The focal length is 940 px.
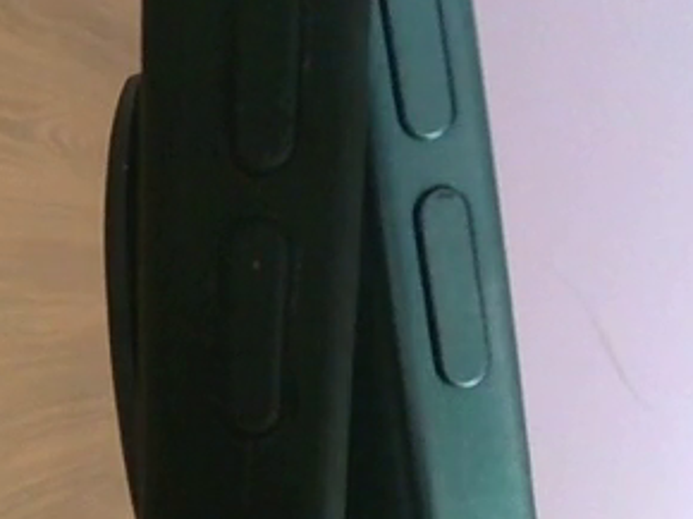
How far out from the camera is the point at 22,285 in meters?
0.47

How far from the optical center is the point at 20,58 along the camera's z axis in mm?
448

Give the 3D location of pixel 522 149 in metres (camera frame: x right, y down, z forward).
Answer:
(0.128, -0.081, 0.729)

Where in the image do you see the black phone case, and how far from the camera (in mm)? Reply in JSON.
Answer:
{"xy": [247, 343], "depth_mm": 51}

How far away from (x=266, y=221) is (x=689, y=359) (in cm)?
70.5

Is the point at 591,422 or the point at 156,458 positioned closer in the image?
the point at 156,458

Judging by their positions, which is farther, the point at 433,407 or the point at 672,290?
the point at 672,290

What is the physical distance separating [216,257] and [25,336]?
459 millimetres

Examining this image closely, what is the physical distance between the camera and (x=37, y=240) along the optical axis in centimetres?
48.0

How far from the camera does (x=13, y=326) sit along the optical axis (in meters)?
0.47

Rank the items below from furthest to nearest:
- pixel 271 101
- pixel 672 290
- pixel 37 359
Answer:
pixel 672 290 > pixel 37 359 > pixel 271 101

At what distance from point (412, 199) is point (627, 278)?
0.68m

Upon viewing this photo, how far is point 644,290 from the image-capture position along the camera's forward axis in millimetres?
712

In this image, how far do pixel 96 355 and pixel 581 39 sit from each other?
42.0 cm

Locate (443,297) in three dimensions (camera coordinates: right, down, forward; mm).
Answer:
(6, 3, 65)

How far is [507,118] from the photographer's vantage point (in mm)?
731

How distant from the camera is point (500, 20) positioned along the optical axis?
73.3cm

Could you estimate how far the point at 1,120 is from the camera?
437mm
